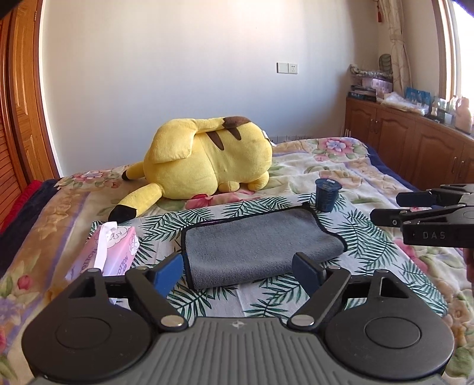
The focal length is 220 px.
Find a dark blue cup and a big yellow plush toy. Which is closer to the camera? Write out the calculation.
Dark blue cup: at (328, 189), depth ≈ 48.8 cm
Big yellow plush toy: at (193, 157), depth ≈ 57.4 cm
Compare the depths: 48.8 < 57.4
Closer to the camera: dark blue cup
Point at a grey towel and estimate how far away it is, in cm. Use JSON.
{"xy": [251, 248], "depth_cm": 40.1}
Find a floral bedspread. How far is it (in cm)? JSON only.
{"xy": [86, 198], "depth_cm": 59.1}
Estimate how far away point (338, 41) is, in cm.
131.9
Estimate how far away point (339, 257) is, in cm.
38.2
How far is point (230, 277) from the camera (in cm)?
33.5
